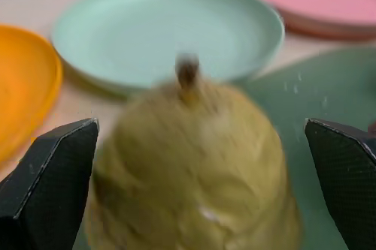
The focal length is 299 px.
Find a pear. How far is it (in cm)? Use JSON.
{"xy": [190, 176], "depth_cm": 7.1}
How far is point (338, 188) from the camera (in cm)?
7.9
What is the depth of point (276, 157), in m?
0.081
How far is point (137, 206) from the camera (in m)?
0.077
